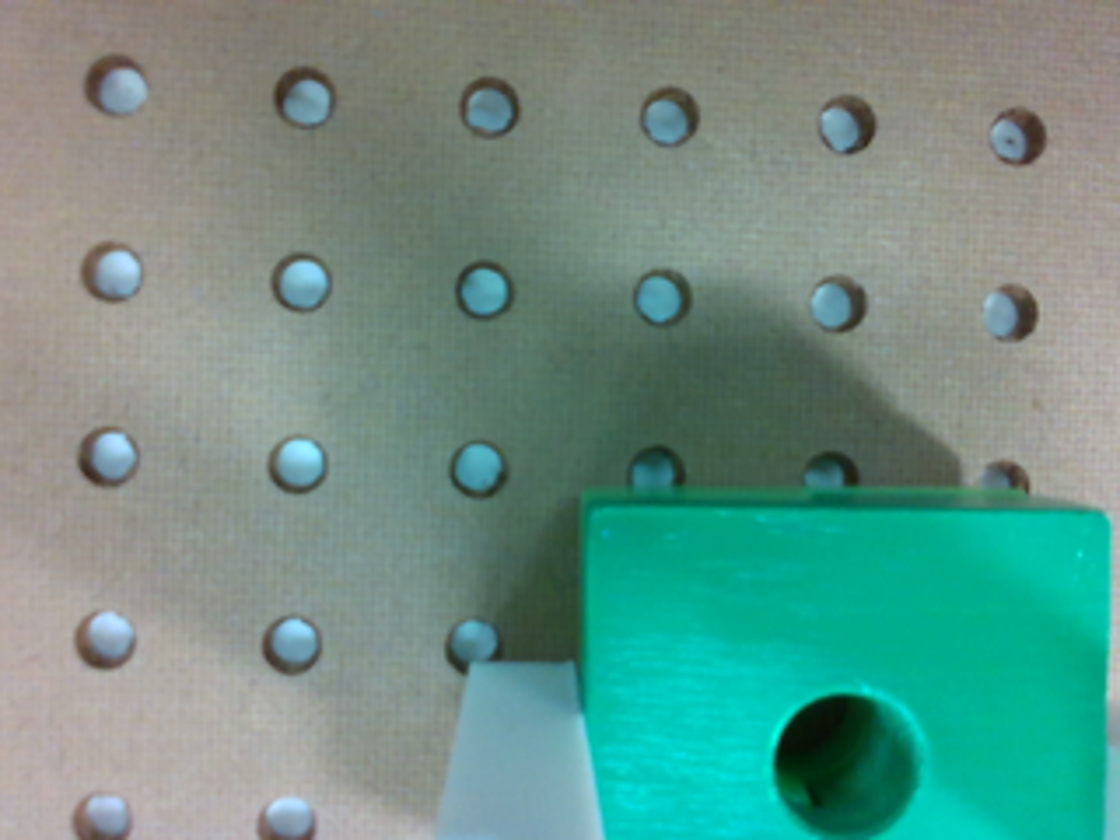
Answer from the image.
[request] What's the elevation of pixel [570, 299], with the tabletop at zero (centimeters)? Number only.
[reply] 0.0
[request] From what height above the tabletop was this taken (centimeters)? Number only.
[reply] 15.3
